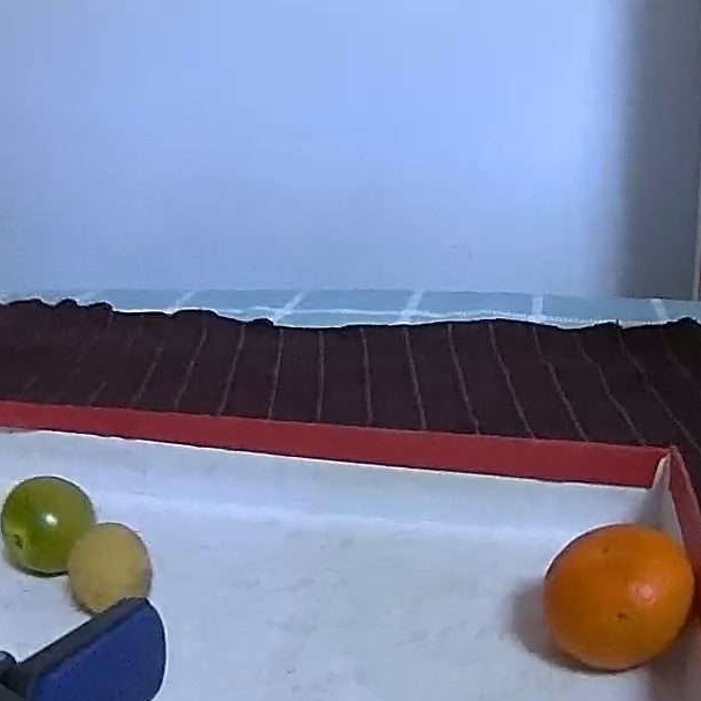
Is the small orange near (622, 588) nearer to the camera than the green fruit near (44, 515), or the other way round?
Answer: small orange
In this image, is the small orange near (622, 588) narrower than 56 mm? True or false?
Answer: True
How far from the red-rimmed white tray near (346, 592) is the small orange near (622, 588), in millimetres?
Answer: 92
